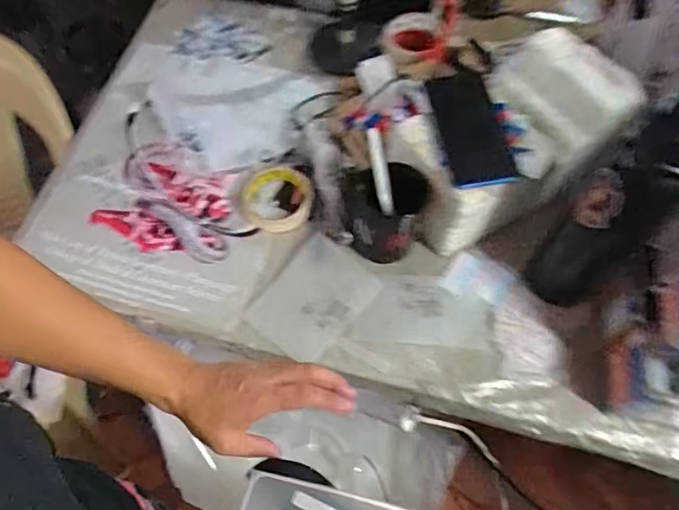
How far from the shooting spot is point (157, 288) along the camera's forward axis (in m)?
0.657

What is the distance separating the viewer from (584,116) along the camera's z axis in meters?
0.678

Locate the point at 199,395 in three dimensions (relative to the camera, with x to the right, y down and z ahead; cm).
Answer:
(-12.5, 12.4, 44.9)

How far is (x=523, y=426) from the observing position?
24.10 inches

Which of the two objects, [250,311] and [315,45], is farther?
[315,45]

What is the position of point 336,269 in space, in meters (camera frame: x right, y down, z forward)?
(-0.007, 0.021, 0.686)

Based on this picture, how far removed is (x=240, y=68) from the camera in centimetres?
90.4

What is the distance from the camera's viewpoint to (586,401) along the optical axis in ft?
2.027

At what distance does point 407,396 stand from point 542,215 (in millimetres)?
280

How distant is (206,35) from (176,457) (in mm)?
691

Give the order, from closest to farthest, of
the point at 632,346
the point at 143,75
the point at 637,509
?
the point at 632,346, the point at 143,75, the point at 637,509

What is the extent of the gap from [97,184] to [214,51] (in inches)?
12.35

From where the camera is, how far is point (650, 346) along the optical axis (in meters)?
0.588

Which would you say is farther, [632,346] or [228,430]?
[632,346]

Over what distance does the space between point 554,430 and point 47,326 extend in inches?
21.02

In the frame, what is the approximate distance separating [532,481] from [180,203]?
1072 millimetres

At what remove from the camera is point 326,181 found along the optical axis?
75.1cm

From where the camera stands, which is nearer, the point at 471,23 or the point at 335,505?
the point at 335,505

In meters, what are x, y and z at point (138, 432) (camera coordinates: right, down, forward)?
(-0.511, 0.449, 1.258)

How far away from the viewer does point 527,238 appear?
2.340ft

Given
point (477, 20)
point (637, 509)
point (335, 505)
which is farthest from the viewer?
point (637, 509)

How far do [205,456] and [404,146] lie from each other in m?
0.549

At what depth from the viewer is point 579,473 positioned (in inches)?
50.03
